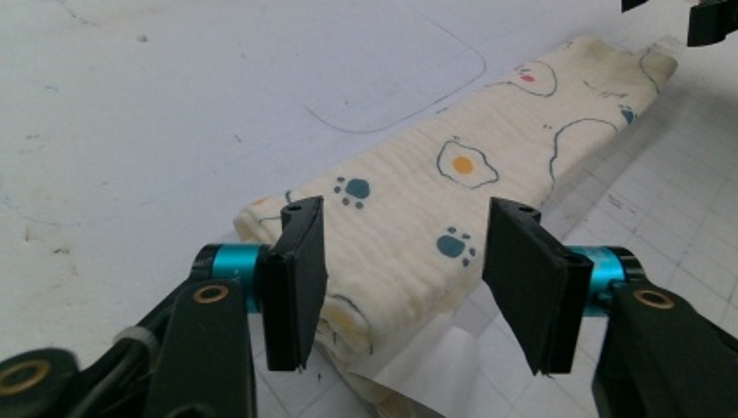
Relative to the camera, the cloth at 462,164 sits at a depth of 171 millimeters.
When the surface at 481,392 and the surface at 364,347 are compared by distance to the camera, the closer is the surface at 364,347.
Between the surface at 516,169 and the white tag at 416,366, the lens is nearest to the white tag at 416,366.
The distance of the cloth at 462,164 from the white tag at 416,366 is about 91 millimeters.
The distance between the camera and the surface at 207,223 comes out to 155 millimeters.
